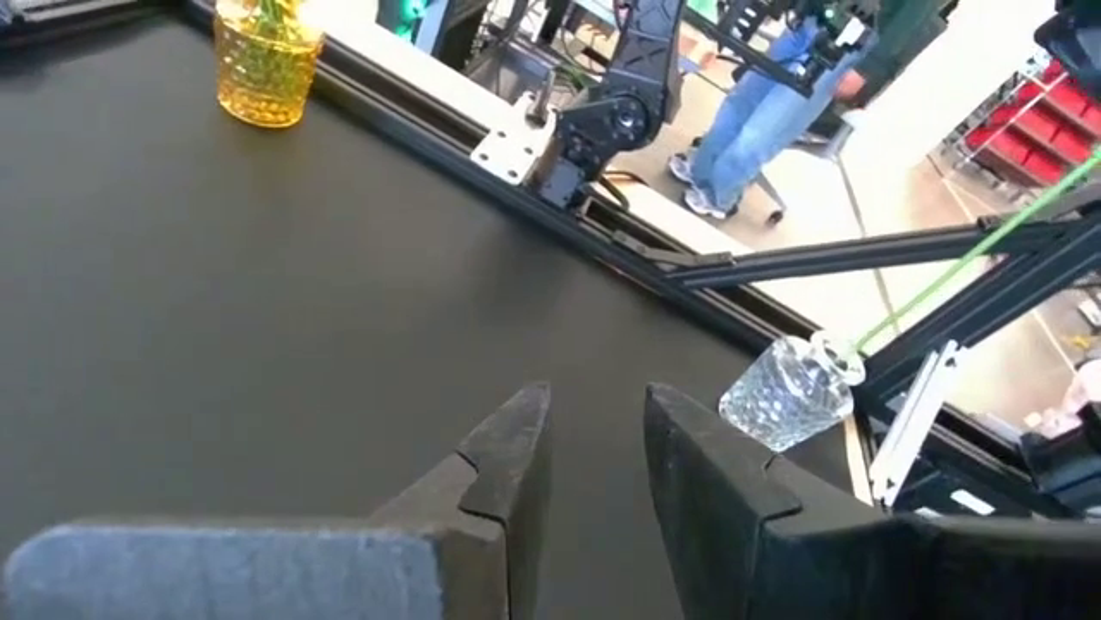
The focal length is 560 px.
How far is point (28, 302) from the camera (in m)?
0.273
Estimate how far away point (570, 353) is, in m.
0.421
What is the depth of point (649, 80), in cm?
42.0
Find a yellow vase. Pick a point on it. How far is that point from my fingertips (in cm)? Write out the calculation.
Where the fingertips would meet: pixel (605, 412), depth ≈ 11.0 cm
Yellow vase: pixel (267, 64), depth ≈ 39.5 cm
Forward = object depth - fingertip depth = 39.5 - 11.0 = 28.5 cm
Right of the fingertips ≈ -21.5 cm
Down from the fingertips ≈ -19.8 cm
Distance = √(forward² + right² + down²) = √(28.5² + (-21.5)² + (-19.8)²) = 40.8 cm
